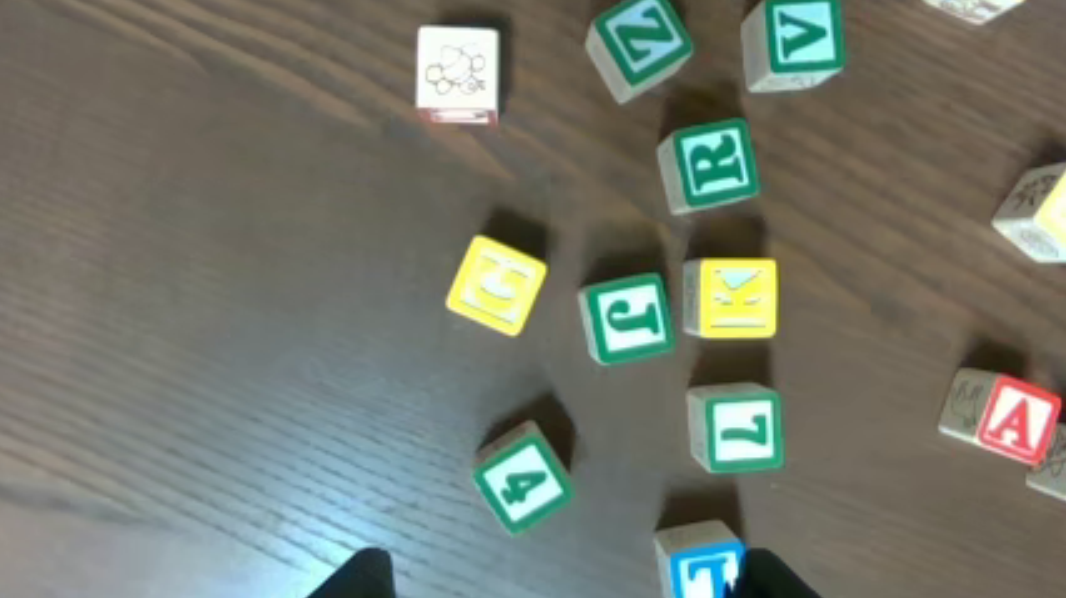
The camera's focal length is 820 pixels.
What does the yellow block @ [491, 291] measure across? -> The width across the yellow block @ [491, 291] works out to 3.0 centimetres.
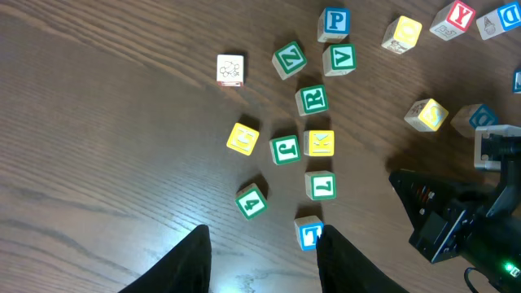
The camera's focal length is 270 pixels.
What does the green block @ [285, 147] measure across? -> The width across the green block @ [285, 147] works out to 3.2 centimetres.
